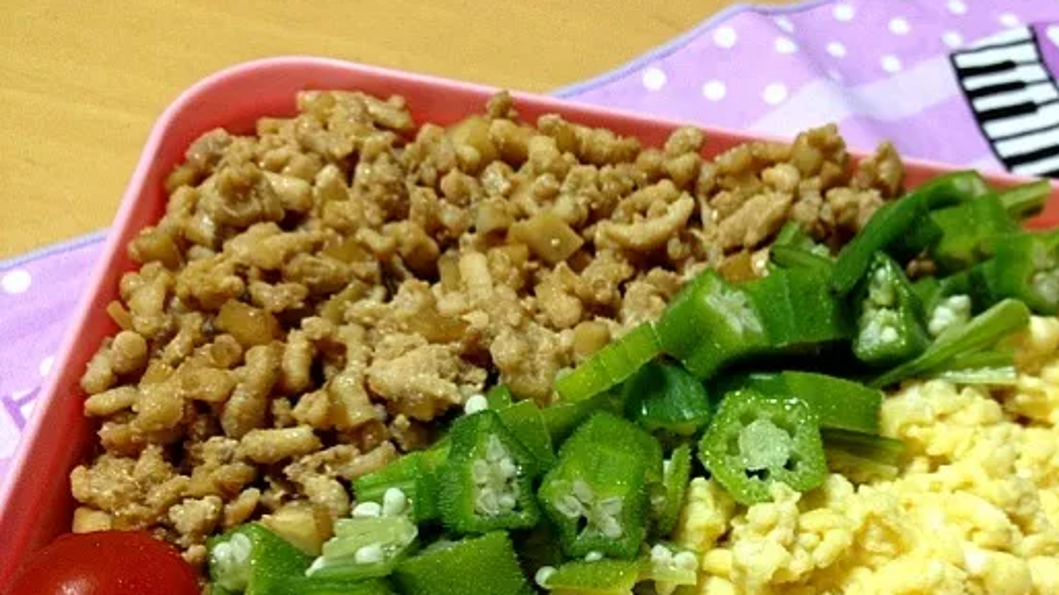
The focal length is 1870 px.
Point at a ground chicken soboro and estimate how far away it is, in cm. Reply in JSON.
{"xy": [400, 291], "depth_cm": 25.5}
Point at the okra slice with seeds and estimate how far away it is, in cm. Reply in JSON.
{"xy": [258, 591], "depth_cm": 22.4}
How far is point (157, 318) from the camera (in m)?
0.245
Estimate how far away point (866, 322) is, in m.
0.258
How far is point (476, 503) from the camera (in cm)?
23.0
